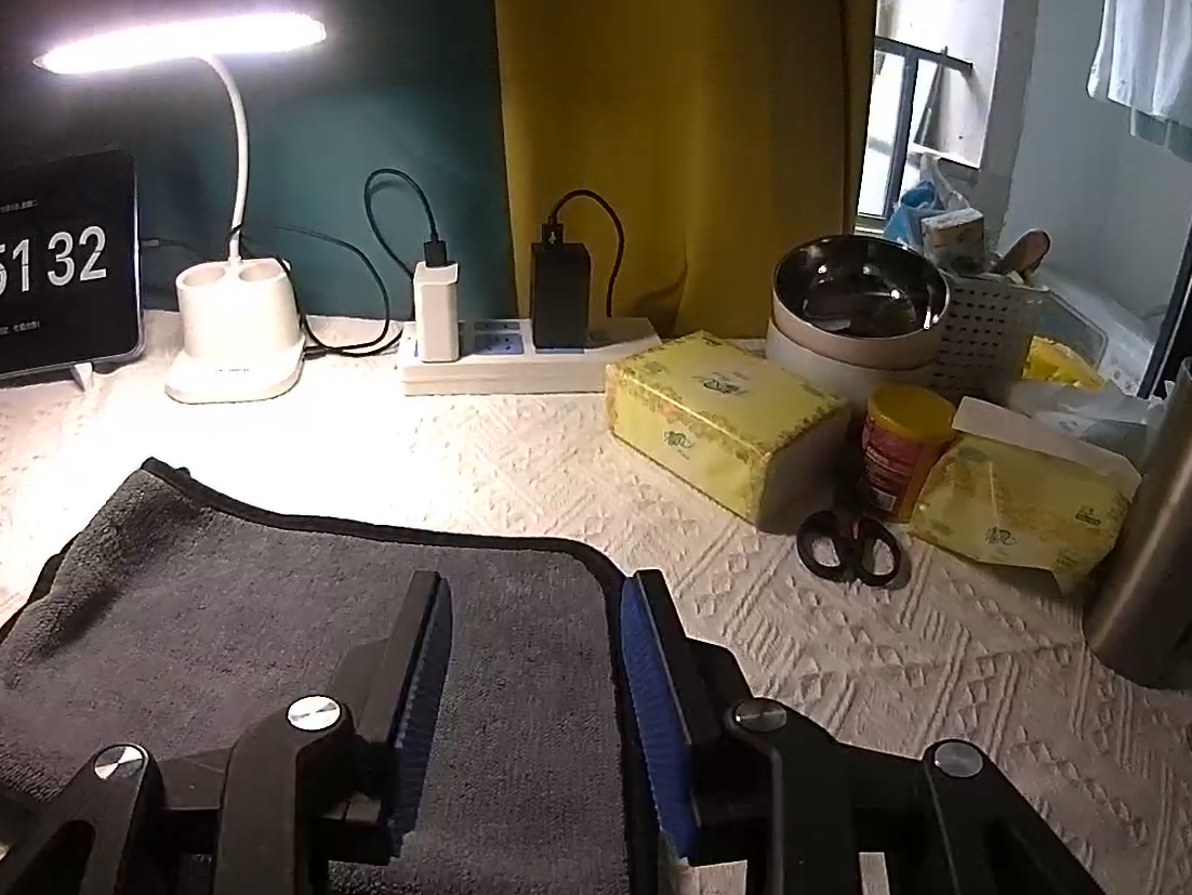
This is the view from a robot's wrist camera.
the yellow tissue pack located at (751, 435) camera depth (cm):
32.9
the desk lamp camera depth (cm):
45.0
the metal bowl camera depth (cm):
40.0
